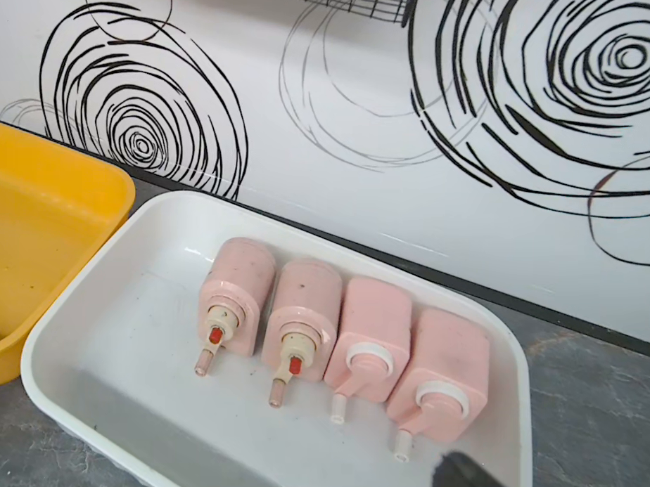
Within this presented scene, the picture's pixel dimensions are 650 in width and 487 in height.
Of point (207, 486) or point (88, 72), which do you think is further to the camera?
point (88, 72)

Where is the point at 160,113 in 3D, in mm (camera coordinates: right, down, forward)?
(-212, -156, 568)

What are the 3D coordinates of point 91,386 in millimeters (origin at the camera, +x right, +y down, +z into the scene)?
(-201, 117, 381)

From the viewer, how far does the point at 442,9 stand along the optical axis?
0.451m

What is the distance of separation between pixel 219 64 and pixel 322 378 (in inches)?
13.07

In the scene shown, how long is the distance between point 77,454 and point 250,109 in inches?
14.84

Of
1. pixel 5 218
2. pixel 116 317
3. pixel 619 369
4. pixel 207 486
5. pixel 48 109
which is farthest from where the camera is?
pixel 48 109

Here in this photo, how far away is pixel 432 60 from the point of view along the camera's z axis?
479mm

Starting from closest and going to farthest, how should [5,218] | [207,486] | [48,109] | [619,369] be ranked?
[207,486] → [5,218] → [619,369] → [48,109]

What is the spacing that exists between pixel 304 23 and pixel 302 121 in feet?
0.331

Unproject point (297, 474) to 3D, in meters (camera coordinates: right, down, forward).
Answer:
(-0.026, 0.166, 0.385)

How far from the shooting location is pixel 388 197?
1.874 feet

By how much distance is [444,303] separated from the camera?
0.455m

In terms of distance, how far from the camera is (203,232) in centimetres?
48.7

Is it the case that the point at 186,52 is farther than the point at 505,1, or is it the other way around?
the point at 186,52

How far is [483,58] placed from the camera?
0.471 m

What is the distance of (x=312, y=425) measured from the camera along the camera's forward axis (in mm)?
413

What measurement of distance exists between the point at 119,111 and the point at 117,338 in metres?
0.307

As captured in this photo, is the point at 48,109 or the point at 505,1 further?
the point at 48,109

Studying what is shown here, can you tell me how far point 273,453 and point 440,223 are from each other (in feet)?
1.001

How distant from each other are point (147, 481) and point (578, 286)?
1.578 ft

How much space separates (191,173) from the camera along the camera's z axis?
0.610 metres

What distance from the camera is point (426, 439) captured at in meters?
0.434
